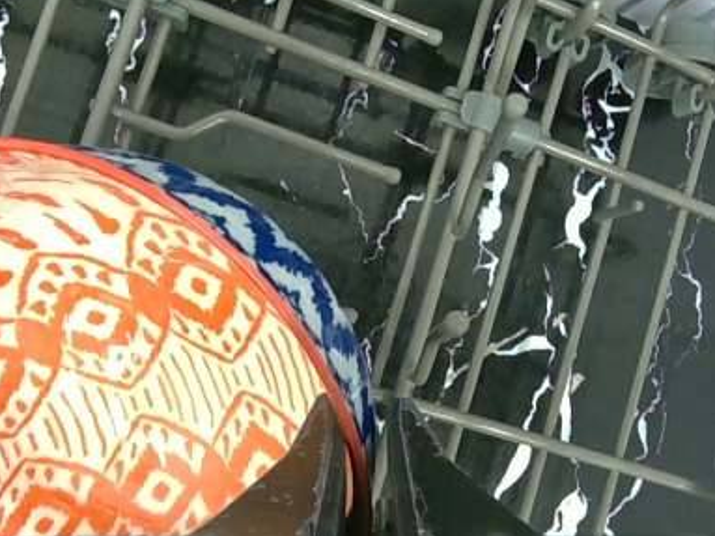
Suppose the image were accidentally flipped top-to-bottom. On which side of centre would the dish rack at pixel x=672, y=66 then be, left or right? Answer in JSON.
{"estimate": "right"}
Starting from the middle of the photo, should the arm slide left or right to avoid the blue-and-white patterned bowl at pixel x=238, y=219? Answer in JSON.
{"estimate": "right"}
